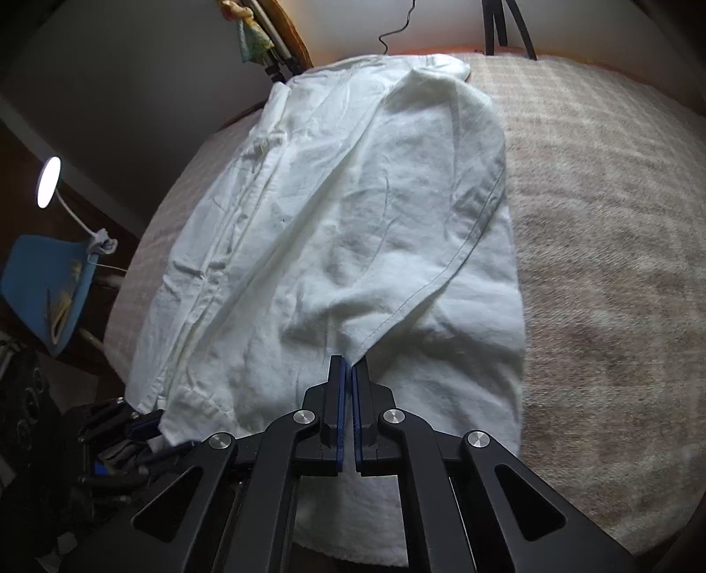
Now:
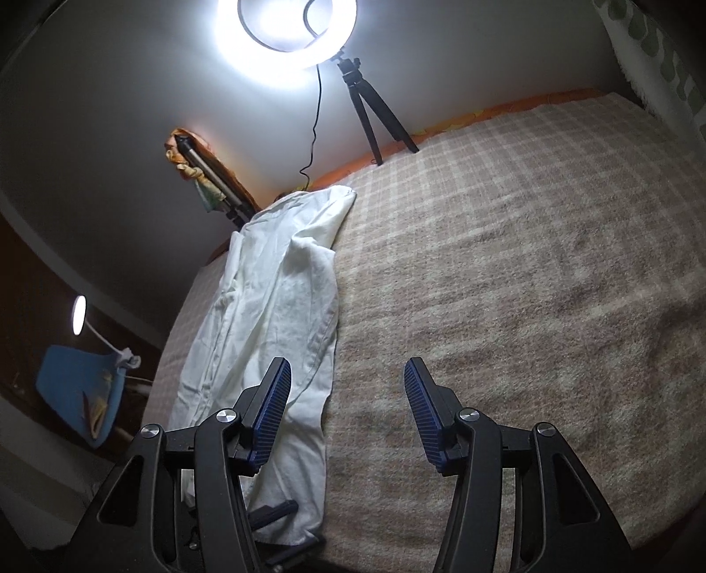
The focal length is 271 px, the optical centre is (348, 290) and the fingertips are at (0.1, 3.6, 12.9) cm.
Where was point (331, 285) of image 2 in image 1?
[497, 129]
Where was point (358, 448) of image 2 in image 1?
[571, 389]
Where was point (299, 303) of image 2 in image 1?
[430, 144]
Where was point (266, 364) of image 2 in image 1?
[367, 222]
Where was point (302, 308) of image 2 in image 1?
[436, 151]
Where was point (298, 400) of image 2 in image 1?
[455, 294]
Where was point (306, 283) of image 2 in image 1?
[442, 120]
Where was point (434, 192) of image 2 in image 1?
[579, 99]
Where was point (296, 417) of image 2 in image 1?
[466, 328]
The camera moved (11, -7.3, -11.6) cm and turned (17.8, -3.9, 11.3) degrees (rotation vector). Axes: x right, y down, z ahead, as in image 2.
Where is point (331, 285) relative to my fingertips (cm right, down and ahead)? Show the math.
Same point in image 1: (497, 129)
Lens distortion: too large to triangulate
Depth ≈ 29.0 cm
Right of the camera = (x − centre x) × depth / focal length = (331 − 348) × 29.0 / 271 = -1.8 cm
Down from the camera = (y − centre y) × depth / focal length = (285 − 290) × 29.0 / 271 = -0.5 cm
Offset = (right, down, depth) − fingertips = (-1.8, -0.5, 29.0) − (0.1, 3.6, 12.9) = (-1.9, -4.1, 16.1) cm
Between the fingers? no
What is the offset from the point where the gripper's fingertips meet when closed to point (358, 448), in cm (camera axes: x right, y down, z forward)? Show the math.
Same point in image 1: (571, 389)
Lens distortion: too large to triangulate
Depth ≈ 17.7 cm
Right of the camera ≈ 0.7 cm
Down from the camera ≈ 11.8 cm
Offset = (right, down, depth) − fingertips = (0.7, 11.8, 17.7) − (0.1, 3.6, 12.9) = (0.6, 8.2, 4.8) cm
Between the fingers? no
